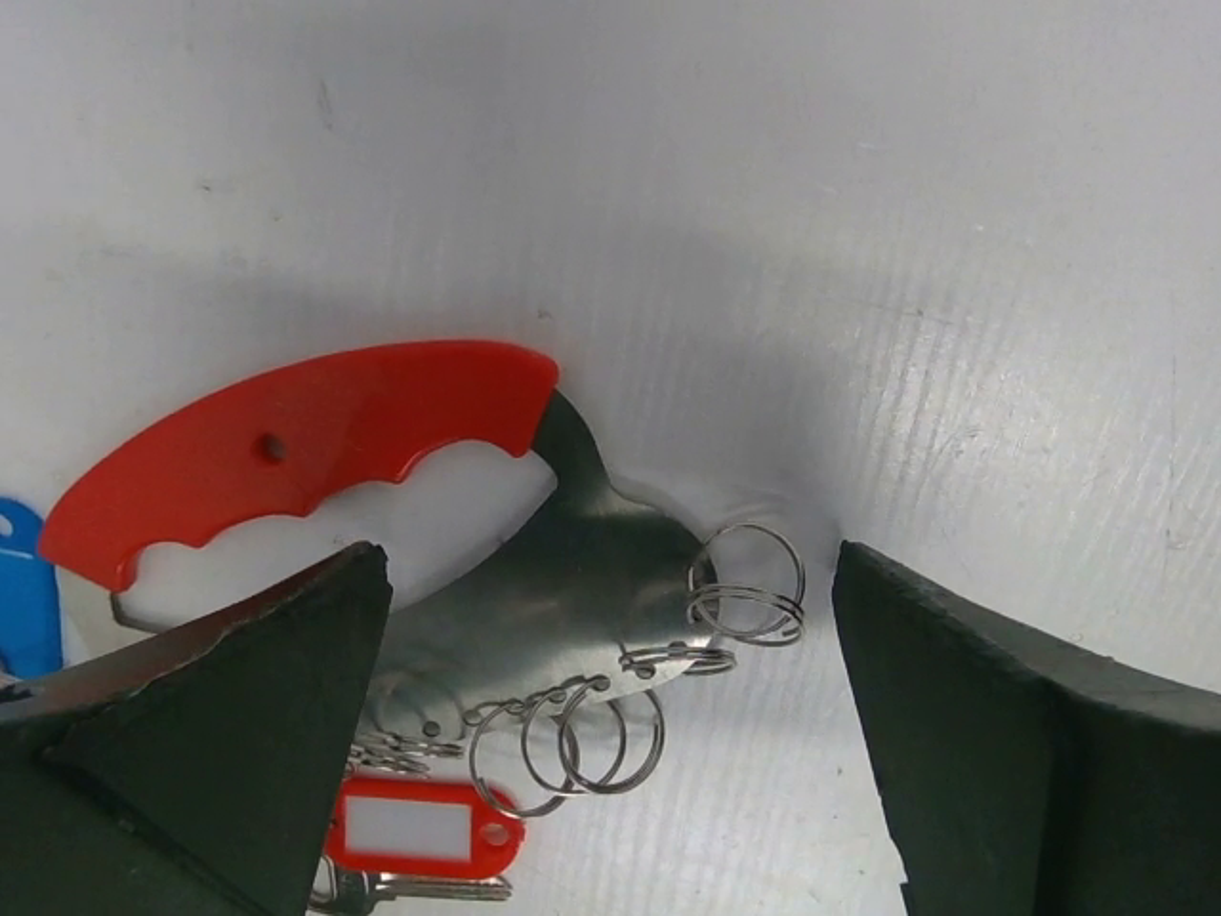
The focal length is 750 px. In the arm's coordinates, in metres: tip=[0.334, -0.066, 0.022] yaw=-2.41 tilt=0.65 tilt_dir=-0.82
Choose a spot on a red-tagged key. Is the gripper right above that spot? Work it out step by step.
Red-tagged key: at (407, 834)
Spot straight below the gripper: (612, 548)
Error right in the picture ≈ -0.050 m
Error up in the picture ≈ -0.075 m
Picture right, in the arm's axes = (cos(yaw), sin(yaw)) = (cos(-2.41), sin(-2.41)) = (-0.744, -0.668)
Picture up, in the arm's axes = (-sin(yaw), cos(yaw)) = (0.668, -0.744)
Move = error right · picture right + error up · picture up = -0.050 · (-0.744, -0.668) + (-0.075) · (0.668, -0.744) = (-0.013, 0.089) m
Goal = tip + move = (0.334, -0.066) + (-0.013, 0.089) = (0.321, 0.023) m
Length of the move = √((-0.013)² + 0.089²) = 0.090 m
Lined up (within 0.02 m)? 0.090 ≥ 0.02, so no
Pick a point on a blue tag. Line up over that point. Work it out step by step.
Blue tag: at (16, 573)
Spot straight below the gripper: (612, 548)
Error right in the picture ≈ -0.132 m
Error up in the picture ≈ -0.009 m
Picture right, in the arm's axes = (cos(yaw), sin(yaw)) = (cos(-2.41), sin(-2.41)) = (-0.744, -0.668)
Picture up, in the arm's axes = (-sin(yaw), cos(yaw)) = (0.668, -0.744)
Move = error right · picture right + error up · picture up = -0.132 · (-0.744, -0.668) + (-0.009) · (0.668, -0.744) = (0.092, 0.095) m
Goal = tip + move = (0.334, -0.066) + (0.092, 0.095) = (0.426, 0.029) m
Length of the move = √(0.092² + 0.095²) = 0.132 m
Lined up already (within 0.02 m)? 0.132 ≥ 0.02, so no
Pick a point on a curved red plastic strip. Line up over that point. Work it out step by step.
Curved red plastic strip: at (306, 451)
Spot straight below the gripper: (612, 548)
Error right in the picture ≈ -0.062 m
Error up in the picture ≈ 0.019 m
Picture right, in the arm's axes = (cos(yaw), sin(yaw)) = (cos(-2.41), sin(-2.41)) = (-0.744, -0.668)
Picture up, in the arm's axes = (-sin(yaw), cos(yaw)) = (0.668, -0.744)
Move = error right · picture right + error up · picture up = -0.062 · (-0.744, -0.668) + 0.019 · (0.668, -0.744) = (0.059, 0.027) m
Goal = tip + move = (0.334, -0.066) + (0.059, 0.027) = (0.393, -0.039) m
Length of the move = √(0.059² + 0.027²) = 0.065 m
Lined up already (within 0.02 m)? 0.065 ≥ 0.02, so no
